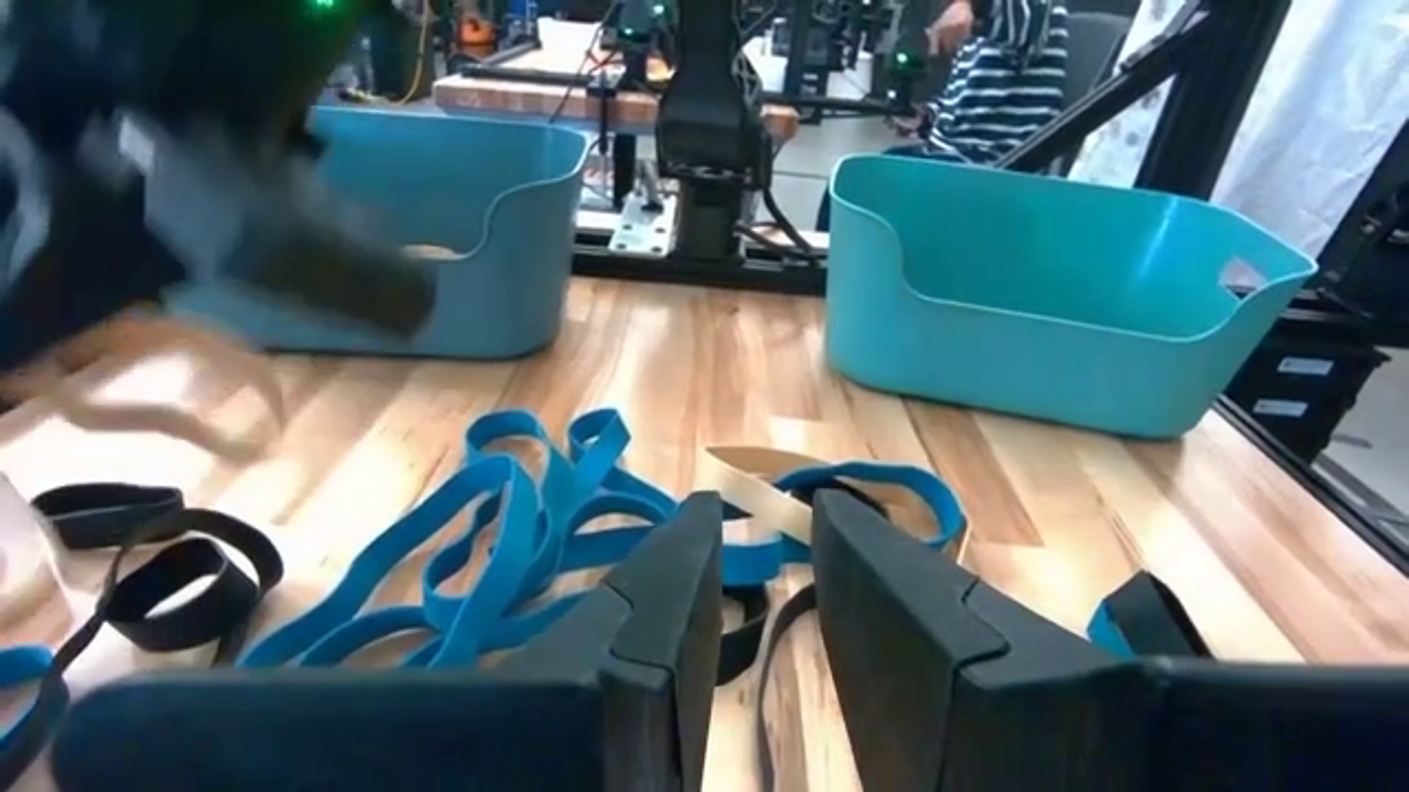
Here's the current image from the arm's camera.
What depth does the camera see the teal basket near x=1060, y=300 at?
568 mm

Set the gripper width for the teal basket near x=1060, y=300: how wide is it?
245 mm

